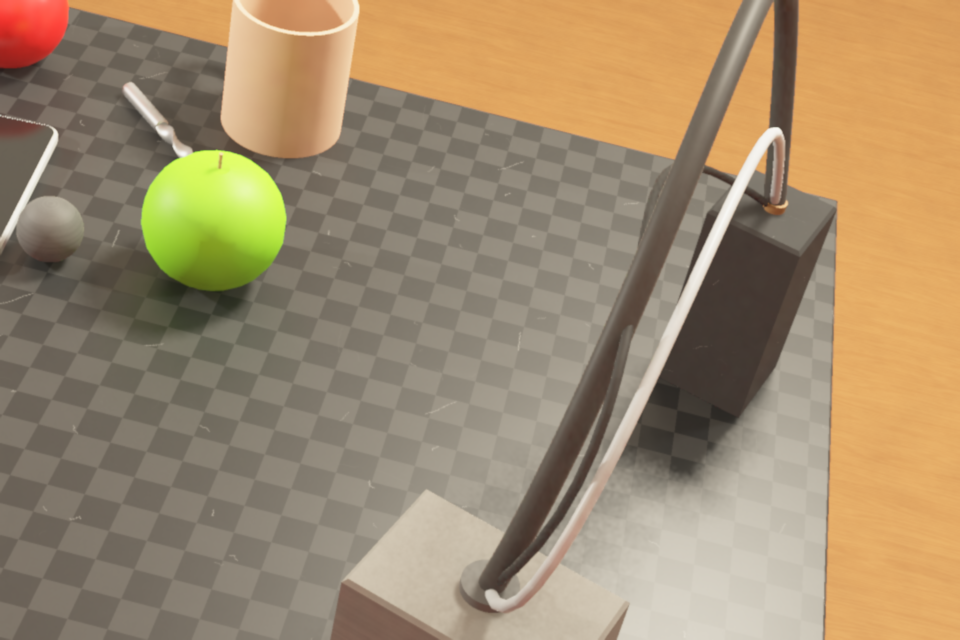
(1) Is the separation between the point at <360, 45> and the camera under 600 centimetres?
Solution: yes
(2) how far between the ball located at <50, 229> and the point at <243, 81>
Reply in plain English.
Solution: Somewhere around 18.1 centimetres.
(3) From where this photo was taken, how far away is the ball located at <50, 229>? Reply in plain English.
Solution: The camera is 100.6 centimetres from the ball located at <50, 229>.
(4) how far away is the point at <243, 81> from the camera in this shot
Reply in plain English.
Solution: 112.4 centimetres from the camera.
